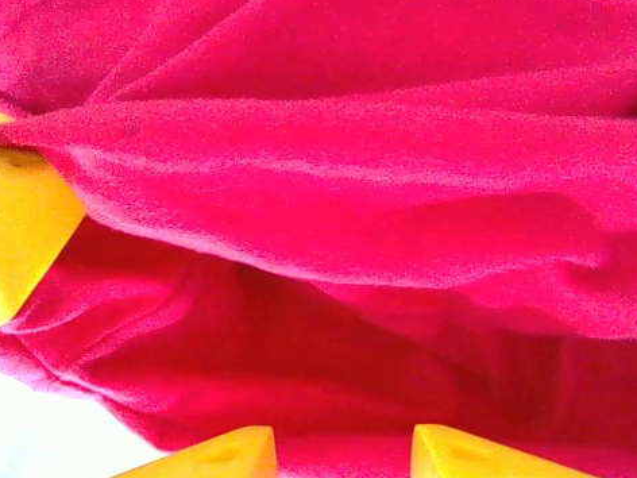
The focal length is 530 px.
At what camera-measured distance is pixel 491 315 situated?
0.16 m

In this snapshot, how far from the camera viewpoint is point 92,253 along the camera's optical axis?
14.5 centimetres

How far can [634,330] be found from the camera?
137mm

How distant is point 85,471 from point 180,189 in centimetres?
27.0

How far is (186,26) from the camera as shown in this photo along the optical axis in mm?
201

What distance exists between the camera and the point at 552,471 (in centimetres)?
6.9

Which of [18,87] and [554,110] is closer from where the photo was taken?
[554,110]

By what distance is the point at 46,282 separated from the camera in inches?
5.38

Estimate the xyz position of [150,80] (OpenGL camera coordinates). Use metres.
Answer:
(-0.059, 0.056, -0.190)

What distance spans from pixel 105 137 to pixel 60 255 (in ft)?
0.15

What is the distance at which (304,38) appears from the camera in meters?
0.18

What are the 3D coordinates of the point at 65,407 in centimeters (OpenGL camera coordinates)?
(-15.2, -10.1, -31.8)

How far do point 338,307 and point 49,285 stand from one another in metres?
0.09

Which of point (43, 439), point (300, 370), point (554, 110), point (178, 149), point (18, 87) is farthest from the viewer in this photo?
point (43, 439)

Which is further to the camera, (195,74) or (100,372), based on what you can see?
(195,74)

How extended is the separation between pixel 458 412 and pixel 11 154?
0.487 feet

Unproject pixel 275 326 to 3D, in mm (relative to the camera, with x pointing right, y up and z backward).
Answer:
(-14, -30, -183)

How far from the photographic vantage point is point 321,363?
17.8 centimetres

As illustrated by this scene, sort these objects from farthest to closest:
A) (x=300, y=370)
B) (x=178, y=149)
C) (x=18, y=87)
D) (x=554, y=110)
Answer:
(x=18, y=87) > (x=300, y=370) > (x=554, y=110) > (x=178, y=149)

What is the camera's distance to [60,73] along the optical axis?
0.24 metres

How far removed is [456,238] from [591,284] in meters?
0.04

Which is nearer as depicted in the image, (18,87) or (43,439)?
(18,87)
